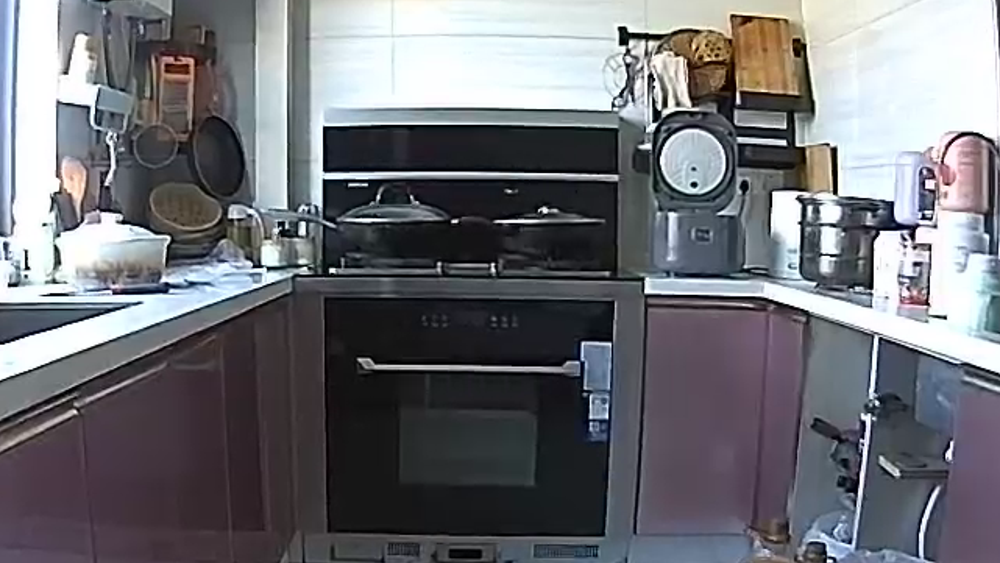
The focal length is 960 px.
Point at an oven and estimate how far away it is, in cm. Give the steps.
Position in the image: (481, 403)
Edge pixels: (321, 418), (634, 421)
Span in pixels = sqrt((634 - 321)^2 + (421 - 418)^2) = 313 px
Physical span ≈ 84.4 cm
Depth = focal length * physical span / span in pixels = 960 * 84.4 / 313 = 258.9 cm
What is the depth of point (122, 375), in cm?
131.1
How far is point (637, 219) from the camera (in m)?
2.875
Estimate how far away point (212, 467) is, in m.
1.840
